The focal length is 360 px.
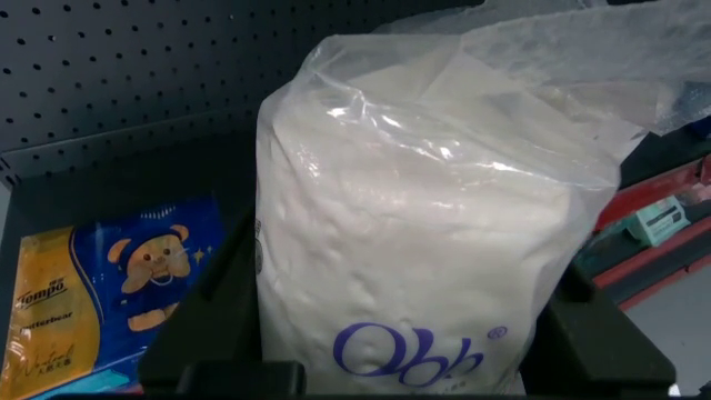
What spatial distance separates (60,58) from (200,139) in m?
0.164

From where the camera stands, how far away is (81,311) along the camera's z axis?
0.261 m

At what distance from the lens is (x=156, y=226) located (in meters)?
0.321

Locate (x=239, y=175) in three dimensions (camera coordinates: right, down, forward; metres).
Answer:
(-0.140, -0.038, 0.452)

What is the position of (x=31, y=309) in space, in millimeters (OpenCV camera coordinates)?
(-230, 74, 262)

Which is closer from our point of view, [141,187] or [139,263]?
[139,263]

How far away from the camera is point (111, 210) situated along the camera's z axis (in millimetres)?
406

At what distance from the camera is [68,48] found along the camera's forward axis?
367 millimetres

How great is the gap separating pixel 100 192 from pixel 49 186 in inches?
2.50

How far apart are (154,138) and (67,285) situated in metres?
0.242

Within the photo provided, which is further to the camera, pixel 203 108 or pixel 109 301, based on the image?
pixel 203 108

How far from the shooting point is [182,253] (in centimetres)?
29.9

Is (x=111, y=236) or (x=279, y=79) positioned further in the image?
(x=279, y=79)

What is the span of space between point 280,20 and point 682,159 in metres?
0.608

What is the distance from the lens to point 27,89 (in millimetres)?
375

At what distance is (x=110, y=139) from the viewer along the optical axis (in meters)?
0.443

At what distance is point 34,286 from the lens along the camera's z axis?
27.5cm

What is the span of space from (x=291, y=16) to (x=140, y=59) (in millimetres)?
177

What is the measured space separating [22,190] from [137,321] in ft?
0.968

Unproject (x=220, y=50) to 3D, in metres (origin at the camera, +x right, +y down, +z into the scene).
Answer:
(-0.157, -0.183, 0.431)

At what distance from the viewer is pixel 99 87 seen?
0.402 m
